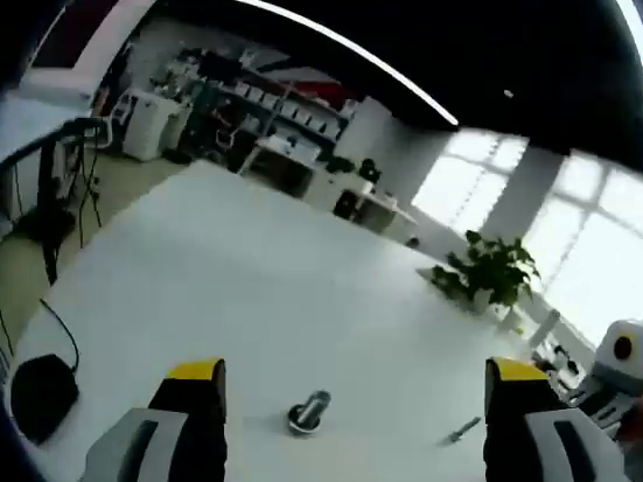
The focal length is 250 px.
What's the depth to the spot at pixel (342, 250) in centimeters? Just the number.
79.8
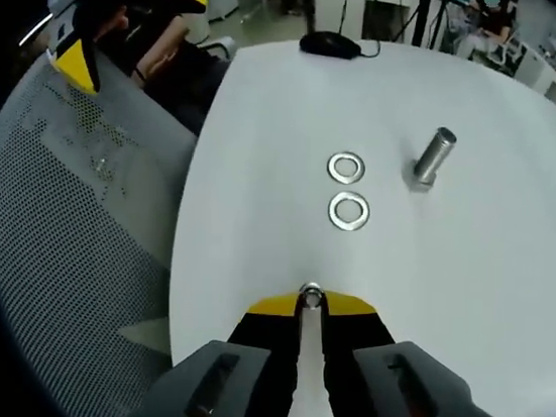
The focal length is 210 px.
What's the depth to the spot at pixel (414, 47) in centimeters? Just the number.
29.0
